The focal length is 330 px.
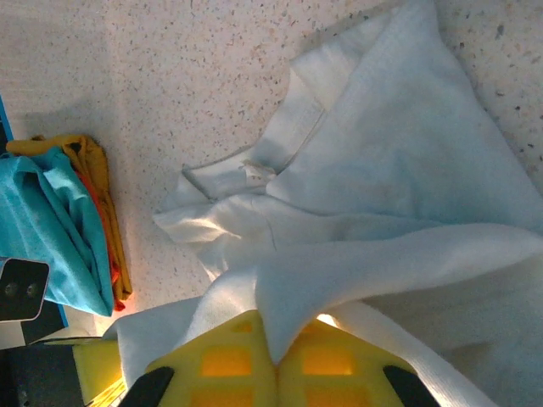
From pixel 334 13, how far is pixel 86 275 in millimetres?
362

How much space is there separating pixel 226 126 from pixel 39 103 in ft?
1.167

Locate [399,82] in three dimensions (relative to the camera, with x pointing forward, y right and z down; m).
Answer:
(0.167, 0.064, -0.063)

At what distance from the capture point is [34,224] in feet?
1.117

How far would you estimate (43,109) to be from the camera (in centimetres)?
44.7

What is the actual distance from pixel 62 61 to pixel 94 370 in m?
0.354

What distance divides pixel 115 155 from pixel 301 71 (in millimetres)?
248

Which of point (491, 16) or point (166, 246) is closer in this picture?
point (491, 16)

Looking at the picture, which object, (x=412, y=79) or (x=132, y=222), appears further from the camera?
(x=132, y=222)

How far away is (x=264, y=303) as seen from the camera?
3.17 inches

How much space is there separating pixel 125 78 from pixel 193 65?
0.326ft

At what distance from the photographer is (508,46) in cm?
14.1

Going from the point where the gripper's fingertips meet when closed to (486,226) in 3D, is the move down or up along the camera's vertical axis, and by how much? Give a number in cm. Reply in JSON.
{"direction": "up", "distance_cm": 2.6}

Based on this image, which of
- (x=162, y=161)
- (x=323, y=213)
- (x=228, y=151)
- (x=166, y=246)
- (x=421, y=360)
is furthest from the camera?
(x=166, y=246)

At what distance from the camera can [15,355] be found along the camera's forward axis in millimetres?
201

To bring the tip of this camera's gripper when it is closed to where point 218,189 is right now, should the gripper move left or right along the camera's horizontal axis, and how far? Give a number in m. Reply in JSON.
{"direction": "left", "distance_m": 0.046}

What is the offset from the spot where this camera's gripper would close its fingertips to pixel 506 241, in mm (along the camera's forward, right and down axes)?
(43, 96, -20)

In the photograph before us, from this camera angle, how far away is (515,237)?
0.136 metres

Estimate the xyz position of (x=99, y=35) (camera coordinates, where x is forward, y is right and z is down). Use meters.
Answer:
(0.323, -0.170, -0.169)

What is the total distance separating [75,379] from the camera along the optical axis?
0.193 meters

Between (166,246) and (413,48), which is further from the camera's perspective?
(166,246)

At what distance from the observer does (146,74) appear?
295 mm

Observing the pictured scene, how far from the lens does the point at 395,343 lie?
98 mm

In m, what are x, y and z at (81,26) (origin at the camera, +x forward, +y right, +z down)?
(0.341, -0.199, -0.187)

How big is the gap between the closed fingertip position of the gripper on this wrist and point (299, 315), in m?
0.019

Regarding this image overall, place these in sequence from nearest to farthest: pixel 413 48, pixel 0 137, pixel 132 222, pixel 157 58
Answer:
pixel 413 48 < pixel 157 58 < pixel 132 222 < pixel 0 137

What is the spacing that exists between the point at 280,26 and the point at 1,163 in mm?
399
